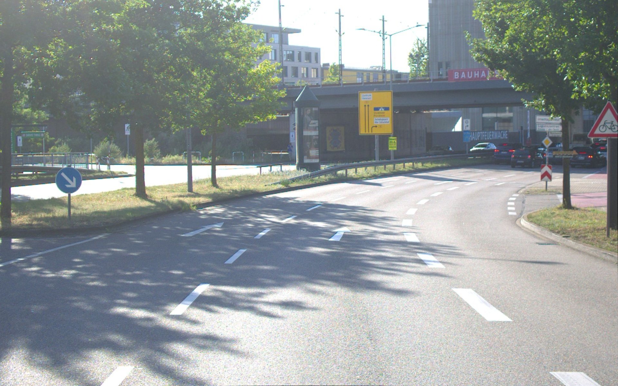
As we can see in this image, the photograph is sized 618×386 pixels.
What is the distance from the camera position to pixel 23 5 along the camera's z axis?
23.1 metres

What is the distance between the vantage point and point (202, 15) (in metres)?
38.1

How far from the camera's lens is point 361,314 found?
11.8 m

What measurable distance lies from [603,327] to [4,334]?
5736 mm

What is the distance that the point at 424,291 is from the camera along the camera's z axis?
1422 cm

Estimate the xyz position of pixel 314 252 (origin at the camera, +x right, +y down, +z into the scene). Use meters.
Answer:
(0.14, 1.15, 20.08)

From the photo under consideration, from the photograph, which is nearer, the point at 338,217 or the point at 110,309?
the point at 110,309

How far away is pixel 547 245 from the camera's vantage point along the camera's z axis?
23.1 m

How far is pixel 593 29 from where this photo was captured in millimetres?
23440

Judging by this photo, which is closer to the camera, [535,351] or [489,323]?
[535,351]

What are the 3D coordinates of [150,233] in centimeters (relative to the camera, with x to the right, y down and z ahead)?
(-336, 94, 2373)

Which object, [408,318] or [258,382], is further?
[408,318]

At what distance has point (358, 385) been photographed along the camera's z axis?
311 inches

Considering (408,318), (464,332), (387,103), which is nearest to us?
(464,332)

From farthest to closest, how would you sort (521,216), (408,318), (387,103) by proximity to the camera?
(387,103), (521,216), (408,318)

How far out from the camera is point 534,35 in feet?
82.9

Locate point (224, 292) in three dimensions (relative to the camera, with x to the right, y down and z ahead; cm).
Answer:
(-102, 127, 1363)

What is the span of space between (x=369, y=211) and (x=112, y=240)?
48.1ft

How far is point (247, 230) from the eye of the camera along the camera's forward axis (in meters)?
25.4

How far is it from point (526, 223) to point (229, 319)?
21.0 metres

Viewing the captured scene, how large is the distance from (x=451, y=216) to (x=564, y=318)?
21.8 m

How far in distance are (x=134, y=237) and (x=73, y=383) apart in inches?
595

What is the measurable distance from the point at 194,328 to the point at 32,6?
593 inches
